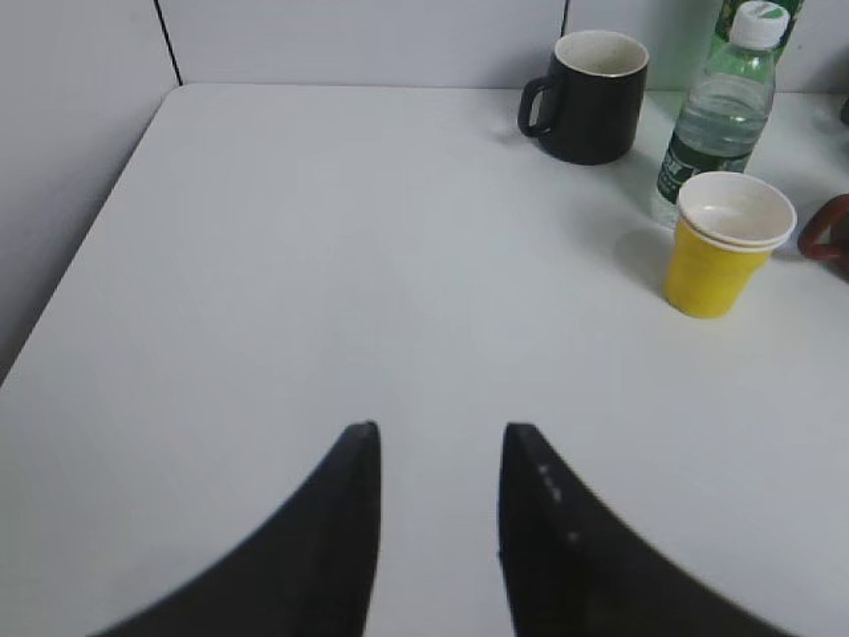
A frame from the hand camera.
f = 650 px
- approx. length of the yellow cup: 99 mm.
